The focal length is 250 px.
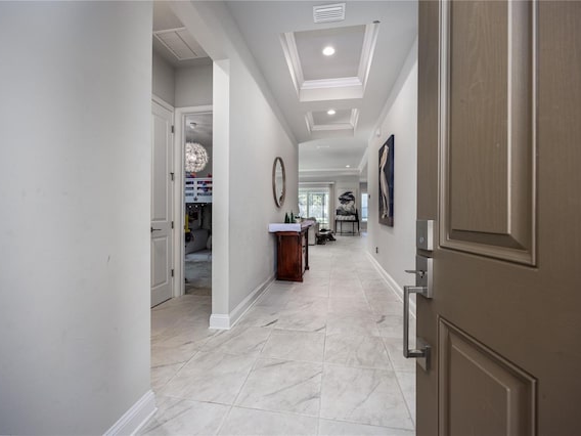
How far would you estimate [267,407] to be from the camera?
1.36 metres

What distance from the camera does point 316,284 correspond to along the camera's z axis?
3794 millimetres

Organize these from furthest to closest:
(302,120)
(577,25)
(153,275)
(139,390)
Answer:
(302,120)
(153,275)
(139,390)
(577,25)

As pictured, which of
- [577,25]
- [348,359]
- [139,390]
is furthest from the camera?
[348,359]

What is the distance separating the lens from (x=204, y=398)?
145cm

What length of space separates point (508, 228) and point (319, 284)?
348 centimetres

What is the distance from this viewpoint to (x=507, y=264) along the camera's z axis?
45cm

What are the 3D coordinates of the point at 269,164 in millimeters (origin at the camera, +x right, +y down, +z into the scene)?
(-311, -810, 3769)

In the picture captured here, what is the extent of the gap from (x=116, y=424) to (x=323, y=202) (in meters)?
12.7

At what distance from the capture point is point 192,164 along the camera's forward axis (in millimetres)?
4980

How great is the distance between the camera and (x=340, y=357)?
1.82 meters

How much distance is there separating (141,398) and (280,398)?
0.72 m

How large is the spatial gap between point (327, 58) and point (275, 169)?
1700 millimetres

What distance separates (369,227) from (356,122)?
2.40 m

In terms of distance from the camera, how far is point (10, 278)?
78 cm

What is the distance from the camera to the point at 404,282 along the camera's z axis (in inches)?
111

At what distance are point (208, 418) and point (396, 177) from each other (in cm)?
303

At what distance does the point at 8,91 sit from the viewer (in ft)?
2.52

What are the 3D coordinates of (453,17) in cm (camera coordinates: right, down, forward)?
(40, -48, 59)

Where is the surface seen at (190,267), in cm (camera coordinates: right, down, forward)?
(-211, 105, 537)

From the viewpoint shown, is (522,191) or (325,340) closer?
(522,191)

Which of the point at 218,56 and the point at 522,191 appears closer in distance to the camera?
the point at 522,191
